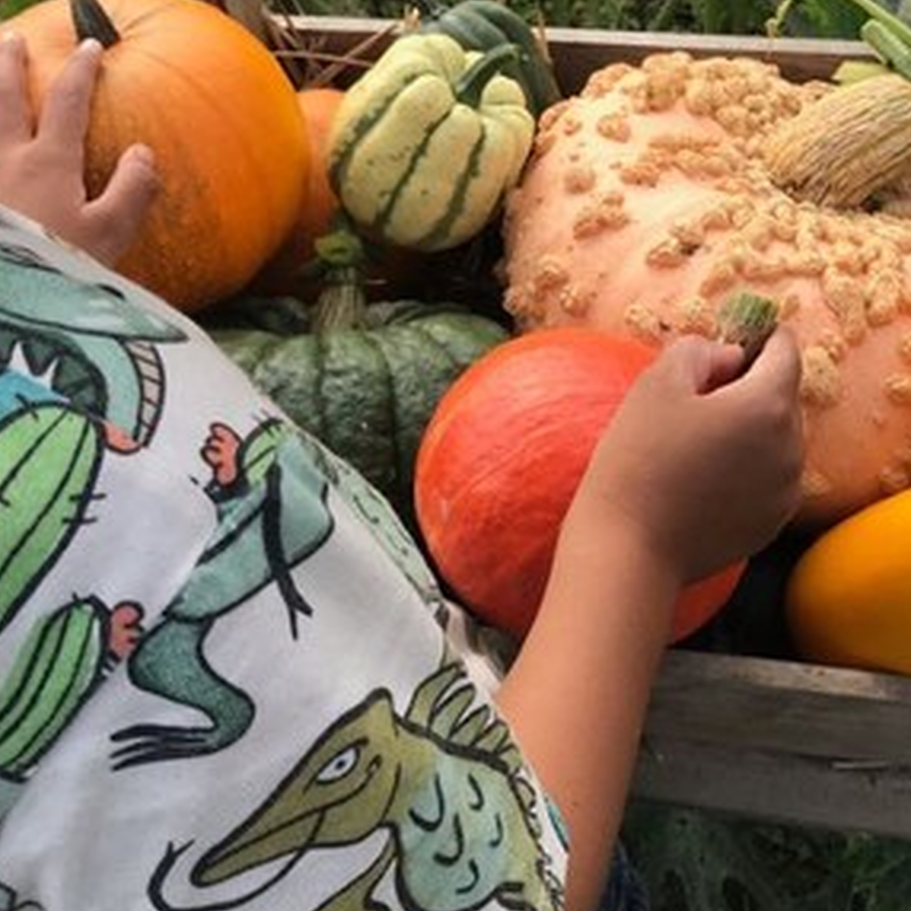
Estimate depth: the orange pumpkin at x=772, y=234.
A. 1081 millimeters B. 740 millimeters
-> A
